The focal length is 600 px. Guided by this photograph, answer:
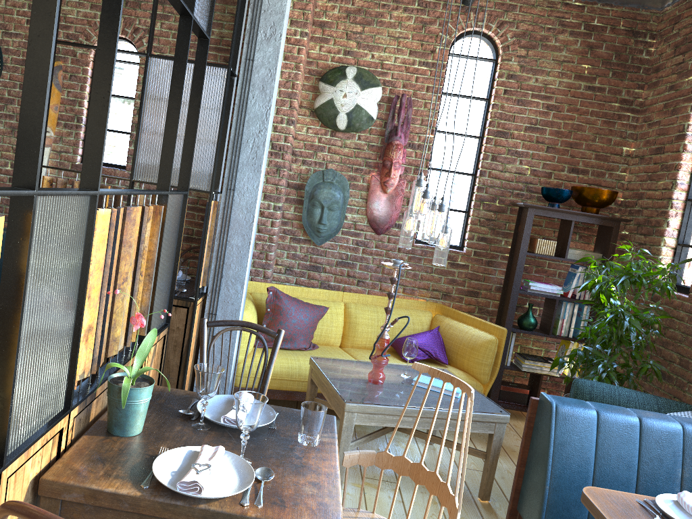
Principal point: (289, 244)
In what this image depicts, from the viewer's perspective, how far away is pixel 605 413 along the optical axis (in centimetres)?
240

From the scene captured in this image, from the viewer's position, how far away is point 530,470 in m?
2.50

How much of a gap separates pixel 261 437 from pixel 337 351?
2555mm

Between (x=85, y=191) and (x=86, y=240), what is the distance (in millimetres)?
157

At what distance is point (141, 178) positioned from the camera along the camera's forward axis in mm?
3204

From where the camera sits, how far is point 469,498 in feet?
10.6

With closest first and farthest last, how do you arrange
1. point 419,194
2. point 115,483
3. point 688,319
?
point 115,483, point 419,194, point 688,319

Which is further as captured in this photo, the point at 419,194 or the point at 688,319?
the point at 688,319

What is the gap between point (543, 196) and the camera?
14.9 feet

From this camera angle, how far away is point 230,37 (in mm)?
4839

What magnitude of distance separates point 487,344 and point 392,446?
1.05 m

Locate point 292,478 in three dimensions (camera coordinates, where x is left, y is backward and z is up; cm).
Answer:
(-1, -164, -65)

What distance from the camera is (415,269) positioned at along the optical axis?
16.1 feet

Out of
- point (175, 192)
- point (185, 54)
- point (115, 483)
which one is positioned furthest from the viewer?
point (175, 192)

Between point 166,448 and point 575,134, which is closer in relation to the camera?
point 166,448

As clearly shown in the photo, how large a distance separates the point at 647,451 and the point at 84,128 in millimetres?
4508

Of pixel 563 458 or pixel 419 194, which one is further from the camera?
pixel 419 194

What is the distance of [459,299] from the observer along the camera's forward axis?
4920 millimetres

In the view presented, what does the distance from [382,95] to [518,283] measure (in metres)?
1.82

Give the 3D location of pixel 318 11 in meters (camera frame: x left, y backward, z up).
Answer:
(-0.23, -4.78, 1.87)

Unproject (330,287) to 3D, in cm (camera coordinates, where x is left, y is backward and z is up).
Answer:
(-35, -497, -36)

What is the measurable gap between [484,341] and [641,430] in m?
1.87

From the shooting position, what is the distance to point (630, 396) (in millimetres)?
3357
